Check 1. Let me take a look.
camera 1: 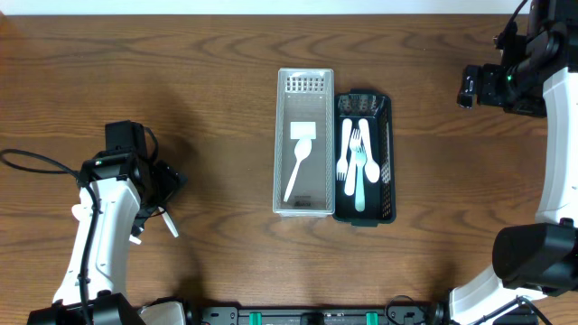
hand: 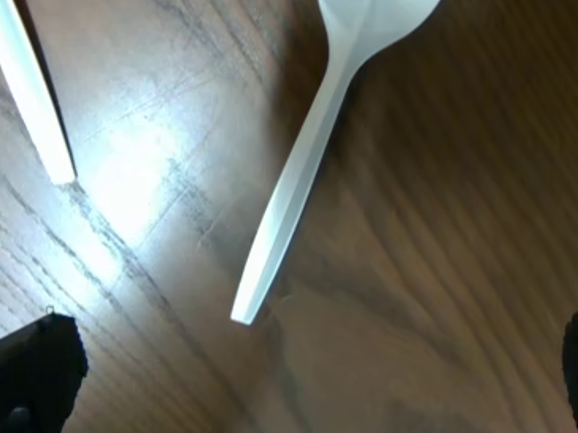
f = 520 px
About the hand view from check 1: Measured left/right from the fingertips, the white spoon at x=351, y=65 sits 1 centimeter right.
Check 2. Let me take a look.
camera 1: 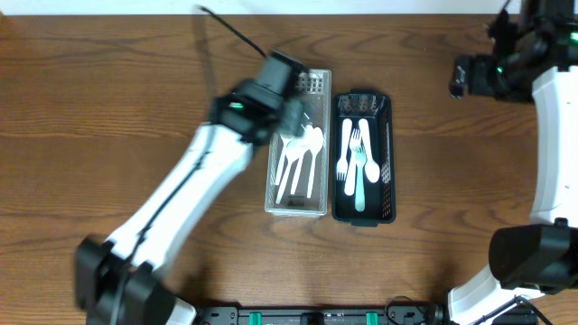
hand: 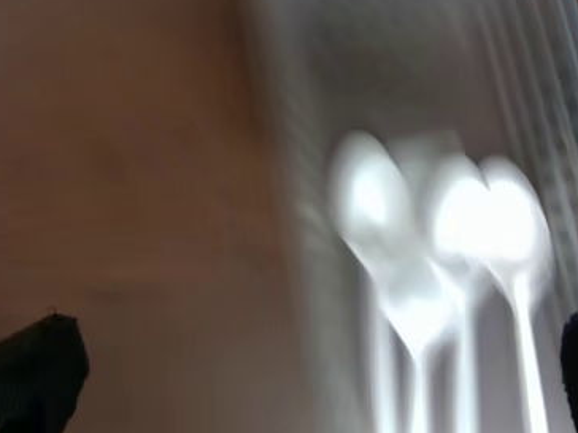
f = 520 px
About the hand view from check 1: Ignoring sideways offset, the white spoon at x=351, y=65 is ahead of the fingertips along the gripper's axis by 9 centimeters.
